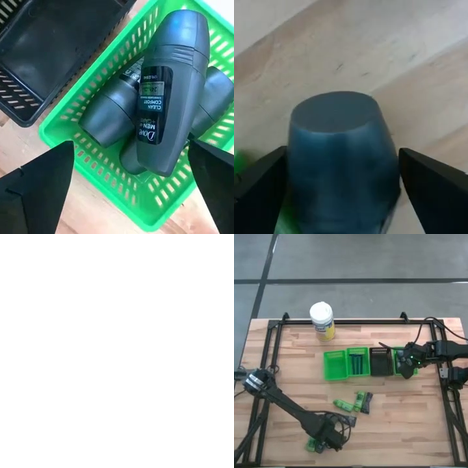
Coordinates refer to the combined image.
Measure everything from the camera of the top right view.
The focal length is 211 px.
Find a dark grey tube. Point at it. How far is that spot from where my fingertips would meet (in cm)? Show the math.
Where the fingertips would meet: pixel (344, 155), depth ≈ 11.0 cm
Dark grey tube: pixel (340, 163), depth ≈ 8.2 cm
Forward = object depth − fingertip depth = 8.2 − 11.0 = -2.8 cm
Right of the fingertips ≈ -0.4 cm
Down from the fingertips ≈ -0.2 cm
Straight-line distance = √(forward² + right² + down²) = √((-2.8)² + (-0.4)² + (-0.2)²) = 2.8 cm
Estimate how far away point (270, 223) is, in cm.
8.1
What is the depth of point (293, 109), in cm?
10.9
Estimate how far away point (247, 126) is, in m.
0.110
